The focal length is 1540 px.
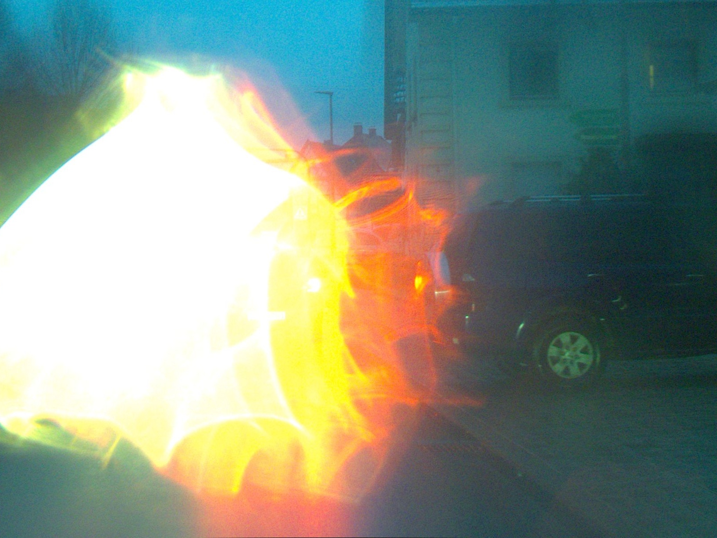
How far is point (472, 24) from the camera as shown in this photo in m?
33.9

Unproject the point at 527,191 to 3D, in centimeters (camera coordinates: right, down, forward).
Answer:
(377, -171, 3430)

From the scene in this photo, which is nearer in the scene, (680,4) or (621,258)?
(621,258)

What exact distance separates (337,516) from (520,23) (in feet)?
88.1

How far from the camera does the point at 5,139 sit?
2978cm

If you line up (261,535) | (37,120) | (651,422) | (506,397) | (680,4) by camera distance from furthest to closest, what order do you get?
(680,4)
(37,120)
(506,397)
(651,422)
(261,535)

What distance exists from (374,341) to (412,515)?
12.7 meters

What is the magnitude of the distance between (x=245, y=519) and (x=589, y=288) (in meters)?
6.93

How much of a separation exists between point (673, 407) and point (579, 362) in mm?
1314

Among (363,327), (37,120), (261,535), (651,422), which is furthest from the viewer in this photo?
(37,120)

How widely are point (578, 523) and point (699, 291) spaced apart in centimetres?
678

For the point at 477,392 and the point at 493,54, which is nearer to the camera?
the point at 477,392

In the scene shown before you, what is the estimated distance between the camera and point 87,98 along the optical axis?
211 ft

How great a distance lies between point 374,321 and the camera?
69.8 feet

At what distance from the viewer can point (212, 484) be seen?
377 inches

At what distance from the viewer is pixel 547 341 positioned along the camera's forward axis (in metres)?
14.7

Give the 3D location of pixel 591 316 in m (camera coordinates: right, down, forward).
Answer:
(2.23, 0.45, 14.71)

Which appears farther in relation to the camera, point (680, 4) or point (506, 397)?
point (680, 4)

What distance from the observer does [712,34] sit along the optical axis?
112 ft

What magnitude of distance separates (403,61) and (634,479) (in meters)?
32.6

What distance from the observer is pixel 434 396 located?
49.0 ft

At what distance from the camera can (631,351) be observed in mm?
14668

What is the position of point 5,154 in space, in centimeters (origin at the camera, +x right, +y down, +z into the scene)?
(-689, -221, 2983)
